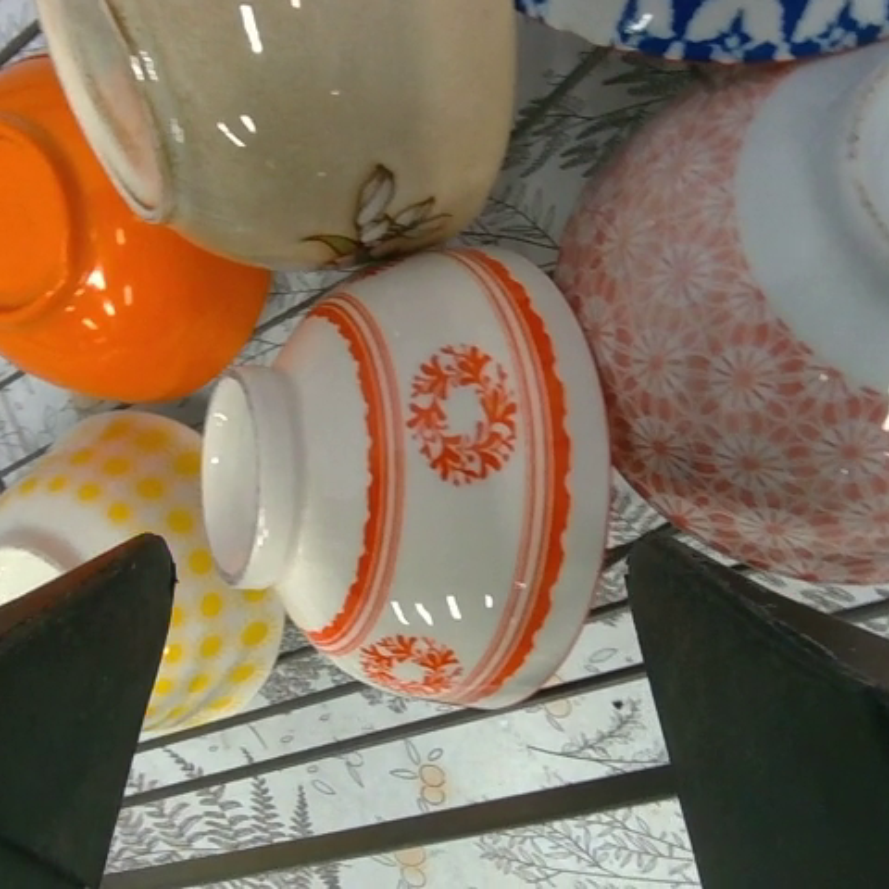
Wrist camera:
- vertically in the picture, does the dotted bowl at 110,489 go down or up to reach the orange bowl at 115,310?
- up
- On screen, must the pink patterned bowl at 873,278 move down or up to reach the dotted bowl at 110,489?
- down
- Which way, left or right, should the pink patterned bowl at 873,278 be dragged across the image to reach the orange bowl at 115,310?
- left
